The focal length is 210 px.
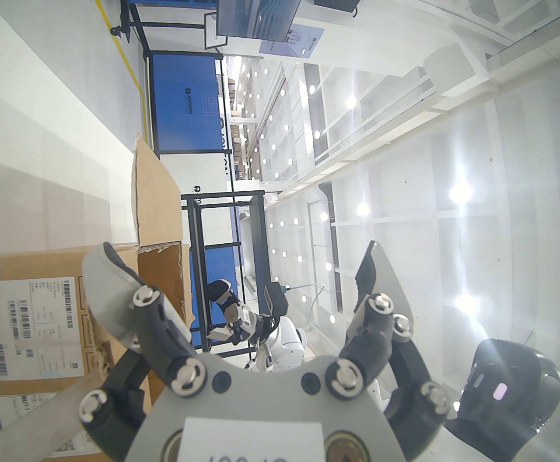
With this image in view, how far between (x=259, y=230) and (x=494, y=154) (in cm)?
244.1

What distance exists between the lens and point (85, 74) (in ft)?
4.572

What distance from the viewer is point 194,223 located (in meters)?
0.989

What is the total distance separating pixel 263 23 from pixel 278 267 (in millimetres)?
5652

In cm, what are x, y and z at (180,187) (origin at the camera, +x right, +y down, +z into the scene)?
(-127.4, -70.8, 305.9)

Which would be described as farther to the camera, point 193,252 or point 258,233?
point 258,233

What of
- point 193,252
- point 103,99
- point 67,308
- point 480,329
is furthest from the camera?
point 480,329

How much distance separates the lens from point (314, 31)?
9.121 ft

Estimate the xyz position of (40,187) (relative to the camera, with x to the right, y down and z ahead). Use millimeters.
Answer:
(-317, -67, 269)

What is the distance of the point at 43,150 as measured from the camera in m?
0.277

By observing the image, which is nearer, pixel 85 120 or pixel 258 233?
pixel 85 120

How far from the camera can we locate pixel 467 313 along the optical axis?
2.103 metres

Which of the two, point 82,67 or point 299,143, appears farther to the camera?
point 299,143

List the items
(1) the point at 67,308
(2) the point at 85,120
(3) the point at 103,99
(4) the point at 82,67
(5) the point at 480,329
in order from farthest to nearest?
1. (5) the point at 480,329
2. (3) the point at 103,99
3. (4) the point at 82,67
4. (2) the point at 85,120
5. (1) the point at 67,308

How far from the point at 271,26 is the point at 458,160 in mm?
2598

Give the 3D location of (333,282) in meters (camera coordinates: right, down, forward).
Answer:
(1.551, 1.109, 4.889)

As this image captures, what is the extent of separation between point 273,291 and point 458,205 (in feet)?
9.130

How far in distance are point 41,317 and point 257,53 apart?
408.5 cm

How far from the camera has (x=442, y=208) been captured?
2391 millimetres

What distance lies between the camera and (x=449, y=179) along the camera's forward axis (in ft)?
7.542

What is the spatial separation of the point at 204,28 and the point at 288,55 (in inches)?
58.19

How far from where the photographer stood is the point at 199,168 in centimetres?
312.2

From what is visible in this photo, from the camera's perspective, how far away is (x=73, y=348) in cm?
18.3
